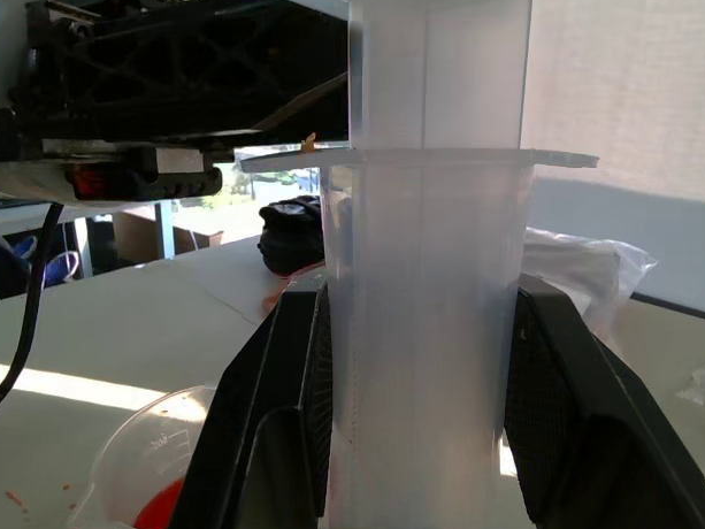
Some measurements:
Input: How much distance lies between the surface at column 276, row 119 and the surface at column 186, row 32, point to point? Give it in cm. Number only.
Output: 2.3
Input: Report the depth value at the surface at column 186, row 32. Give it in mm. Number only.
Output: 82
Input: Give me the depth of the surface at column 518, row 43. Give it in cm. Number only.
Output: 7.0
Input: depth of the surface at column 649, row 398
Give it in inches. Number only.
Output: 2.4
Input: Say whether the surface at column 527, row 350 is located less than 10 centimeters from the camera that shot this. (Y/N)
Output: Y
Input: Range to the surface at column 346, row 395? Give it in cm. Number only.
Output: 8.7
